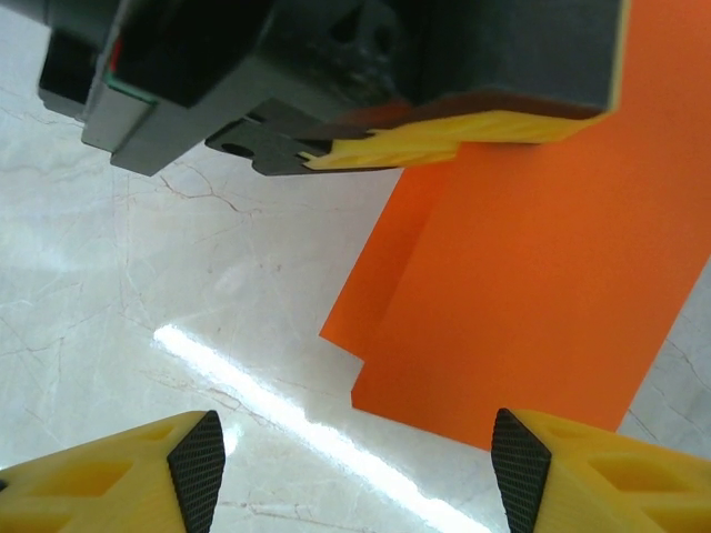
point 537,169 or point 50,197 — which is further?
point 50,197

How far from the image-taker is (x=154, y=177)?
165mm

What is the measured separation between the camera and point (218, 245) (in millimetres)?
161

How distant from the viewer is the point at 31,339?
0.171m

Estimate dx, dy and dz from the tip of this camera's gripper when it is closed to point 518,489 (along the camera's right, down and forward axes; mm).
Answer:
(30, 6, -12)

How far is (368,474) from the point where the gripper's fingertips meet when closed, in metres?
0.068

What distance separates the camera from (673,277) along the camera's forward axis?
0.439 ft

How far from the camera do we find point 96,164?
16.9cm

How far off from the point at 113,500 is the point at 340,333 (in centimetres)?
9.9

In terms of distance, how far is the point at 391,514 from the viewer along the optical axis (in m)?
0.149

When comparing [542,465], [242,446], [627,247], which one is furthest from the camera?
[242,446]

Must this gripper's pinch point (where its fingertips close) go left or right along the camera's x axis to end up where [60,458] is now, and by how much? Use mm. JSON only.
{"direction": "left", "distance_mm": 48}

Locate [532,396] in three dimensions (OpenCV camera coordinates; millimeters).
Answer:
(58, 41, 137)

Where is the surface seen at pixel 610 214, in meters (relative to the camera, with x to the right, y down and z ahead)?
(0.081, -0.017, 0.135)

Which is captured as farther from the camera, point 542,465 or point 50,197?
point 50,197

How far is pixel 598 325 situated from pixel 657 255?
0.028 meters

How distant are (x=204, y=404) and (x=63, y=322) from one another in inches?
2.60

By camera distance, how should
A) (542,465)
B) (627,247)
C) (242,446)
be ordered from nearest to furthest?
(542,465) < (627,247) < (242,446)

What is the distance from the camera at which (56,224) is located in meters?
0.171

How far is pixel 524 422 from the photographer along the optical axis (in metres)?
0.080

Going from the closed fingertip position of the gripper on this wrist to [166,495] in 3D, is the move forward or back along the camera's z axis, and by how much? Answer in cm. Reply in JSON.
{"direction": "back", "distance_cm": 2.5}

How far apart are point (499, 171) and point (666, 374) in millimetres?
84

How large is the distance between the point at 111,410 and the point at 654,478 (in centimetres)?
17.1

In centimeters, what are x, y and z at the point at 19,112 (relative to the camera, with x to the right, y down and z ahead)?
(-13.4, -6.3, 17.5)

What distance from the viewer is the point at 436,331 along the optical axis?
0.140m

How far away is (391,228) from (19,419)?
6.44 inches

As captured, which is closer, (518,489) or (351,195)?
(518,489)
